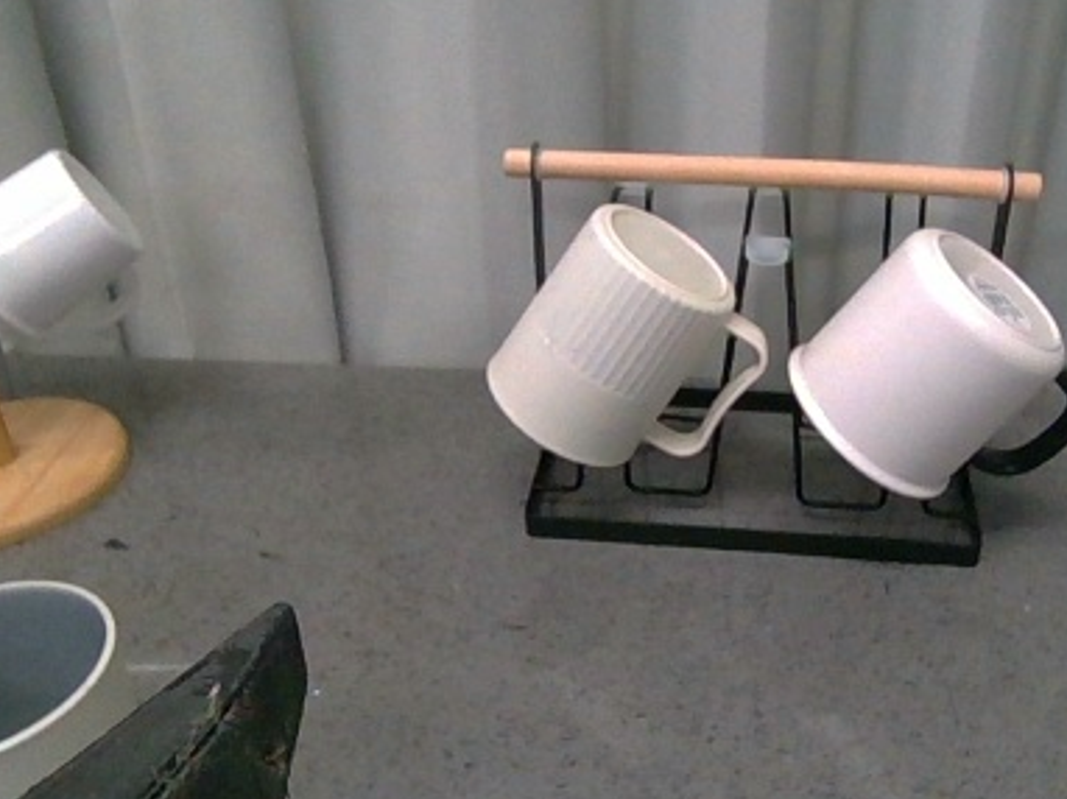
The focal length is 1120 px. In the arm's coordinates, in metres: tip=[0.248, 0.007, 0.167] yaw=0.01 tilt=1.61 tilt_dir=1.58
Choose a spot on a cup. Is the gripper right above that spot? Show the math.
Cup: at (629, 314)
Where the gripper would land: below the picture
Error right in the picture ≈ -0.018 m
Error up in the picture ≈ 0.353 m
Picture right, in the arm's axes = (cos(yaw), sin(yaw)) = (cos(0.01), sin(0.01)) = (1.000, 0.010)
Picture up, in the arm's axes = (-sin(yaw), cos(yaw)) = (-0.010, 1.000)
Move = error right * picture right + error up * picture up = -0.018 * (1.000, 0.010) + 0.353 * (-0.010, 1.000) = (-0.022, 0.353) m
New position = tip + move = (0.248, 0.007) + (-0.022, 0.353) = (0.226, 0.360) m
Length of the move = sqrt((-0.022)^2 + 0.353^2) = 0.354 m
Lined up (within 0.02 m)? 0.354 >= 0.02, so no
